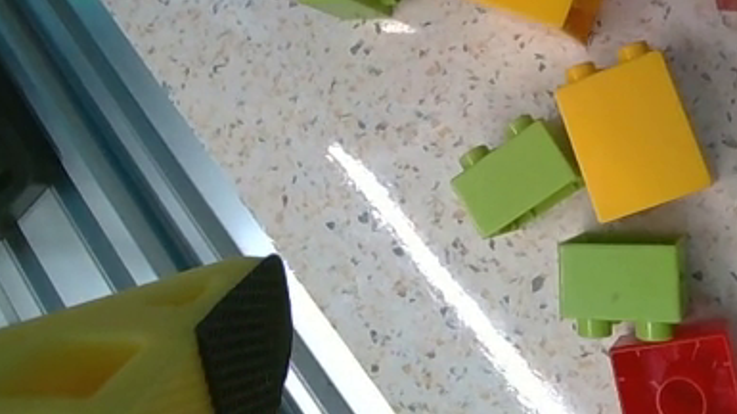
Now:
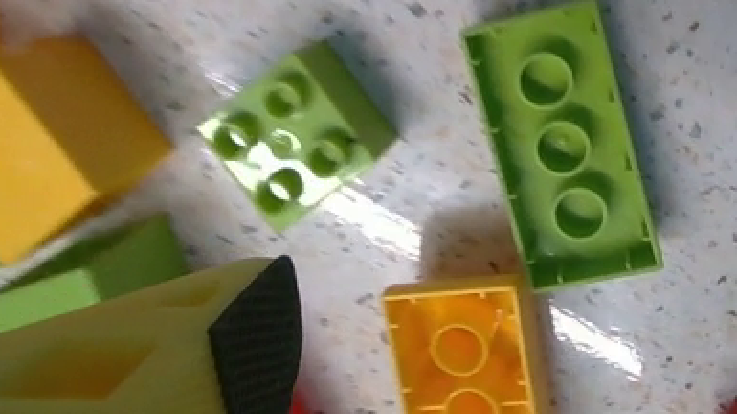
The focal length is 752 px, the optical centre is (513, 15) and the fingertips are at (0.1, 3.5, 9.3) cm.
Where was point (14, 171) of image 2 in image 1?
[641, 146]
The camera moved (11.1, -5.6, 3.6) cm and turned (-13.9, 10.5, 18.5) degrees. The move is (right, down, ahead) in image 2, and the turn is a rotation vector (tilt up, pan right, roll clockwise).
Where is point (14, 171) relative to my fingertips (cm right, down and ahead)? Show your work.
Same point in image 1: (641, 146)
Lens distortion: small
Without the rotation = (641, 146) rotated by (13.9, -10.5, -18.5) degrees = (508, -60)
Disparity in x = 508 − 14 = 494 px
Pixels from centre = 508 − 513 = -5 px
Depth = (focal length × move right − pixels from centre × move ahead) / disparity = (752 × 11.1 − (-5) × 3.6) / 494 = (8347.2 − (-18)) / 494 = 8365.2 / 494 = 16.9 cm
Right of the camera ≈ -11.4 cm
Down from the camera ≈ 3.6 cm
Offset = (right, down, depth) − fingertips = (-11.4, 3.6, 16.9) − (0.1, 3.5, 9.3) = (-11.5, 0.1, 7.6) cm
Between the fingers? no
